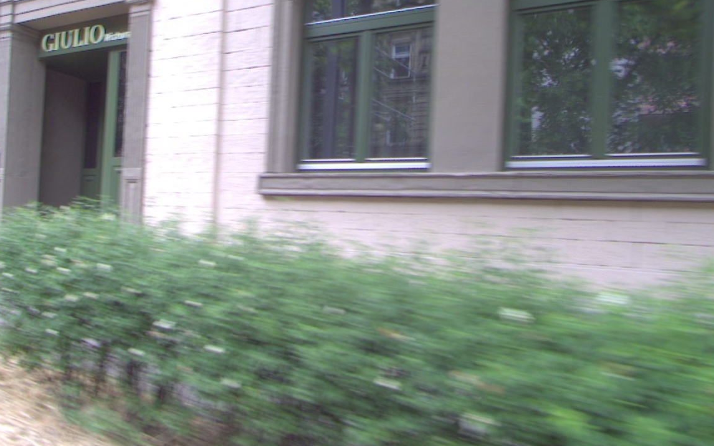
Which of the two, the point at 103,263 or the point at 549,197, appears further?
the point at 549,197

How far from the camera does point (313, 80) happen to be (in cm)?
622

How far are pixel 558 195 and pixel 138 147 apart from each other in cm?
418

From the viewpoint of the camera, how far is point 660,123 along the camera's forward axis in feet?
16.2

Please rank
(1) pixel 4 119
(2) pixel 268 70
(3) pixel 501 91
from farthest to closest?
(1) pixel 4 119 → (2) pixel 268 70 → (3) pixel 501 91

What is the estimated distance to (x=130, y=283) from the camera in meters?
2.40

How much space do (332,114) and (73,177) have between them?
4601 mm

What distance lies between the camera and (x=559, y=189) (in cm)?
473

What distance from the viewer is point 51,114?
8.17 metres

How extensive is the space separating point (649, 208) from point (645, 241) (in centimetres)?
22

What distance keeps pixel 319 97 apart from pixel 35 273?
13.5 ft

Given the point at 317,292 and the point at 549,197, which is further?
the point at 549,197

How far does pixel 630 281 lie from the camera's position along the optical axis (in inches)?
181

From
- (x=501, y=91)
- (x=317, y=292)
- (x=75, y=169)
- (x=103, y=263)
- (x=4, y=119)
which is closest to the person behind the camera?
(x=317, y=292)

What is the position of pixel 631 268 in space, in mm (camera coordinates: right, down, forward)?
(1898, 304, 4607)

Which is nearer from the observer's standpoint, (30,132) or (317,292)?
(317,292)

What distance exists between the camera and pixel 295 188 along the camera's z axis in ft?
18.3

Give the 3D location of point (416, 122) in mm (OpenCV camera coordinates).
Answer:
(541, -907, 5888)

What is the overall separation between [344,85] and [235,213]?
166 cm

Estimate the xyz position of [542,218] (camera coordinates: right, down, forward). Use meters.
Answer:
(1.37, -0.03, 4.86)

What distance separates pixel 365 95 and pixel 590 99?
1833mm

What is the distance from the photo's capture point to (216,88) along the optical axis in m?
6.03

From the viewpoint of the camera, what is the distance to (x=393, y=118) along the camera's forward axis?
5.95m
